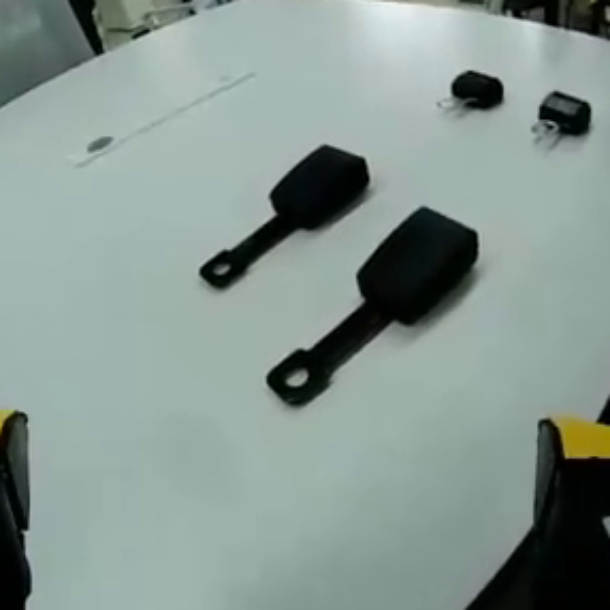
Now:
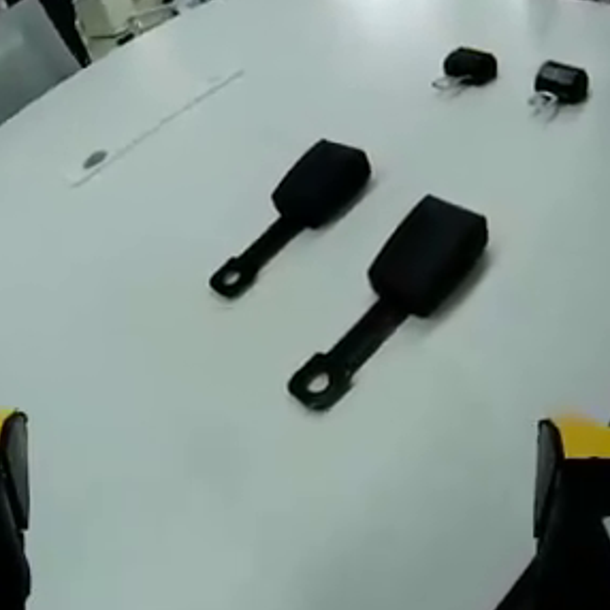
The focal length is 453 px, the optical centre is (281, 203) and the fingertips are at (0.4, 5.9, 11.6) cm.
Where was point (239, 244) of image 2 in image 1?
[233, 238]
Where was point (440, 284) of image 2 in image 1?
[428, 293]
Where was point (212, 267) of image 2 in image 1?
[203, 258]
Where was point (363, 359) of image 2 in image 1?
[345, 359]
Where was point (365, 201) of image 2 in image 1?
[361, 207]
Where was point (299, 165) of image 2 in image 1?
[299, 167]
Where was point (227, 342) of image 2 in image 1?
[213, 332]
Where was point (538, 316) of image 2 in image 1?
[523, 332]
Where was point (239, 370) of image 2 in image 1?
[223, 360]
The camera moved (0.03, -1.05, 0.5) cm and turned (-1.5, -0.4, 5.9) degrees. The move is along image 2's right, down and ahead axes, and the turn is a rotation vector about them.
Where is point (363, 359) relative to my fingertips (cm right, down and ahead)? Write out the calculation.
Same point in image 1: (345, 359)
Lens distortion: too large to triangulate
Depth ~ 24.7 cm
Right of the camera ~ 4.7 cm
Down from the camera ~ 9.0 cm
Offset = (right, down, depth) - fingertips = (4.7, 9.0, 24.7) - (0.4, 5.9, 11.6) = (4.3, 3.1, 13.1) cm
Is that point where the fingertips would close? no
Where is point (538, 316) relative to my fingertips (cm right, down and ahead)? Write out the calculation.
Same point in image 1: (523, 332)
Lens distortion: too large to triangulate
Depth ~ 23.0 cm
Right of the camera ~ 15.1 cm
Down from the camera ~ 6.7 cm
Offset = (right, down, depth) - fingertips = (15.1, 6.7, 23.0) - (0.4, 5.9, 11.6) = (14.7, 0.8, 11.4) cm
Is that point where the fingertips would close? no
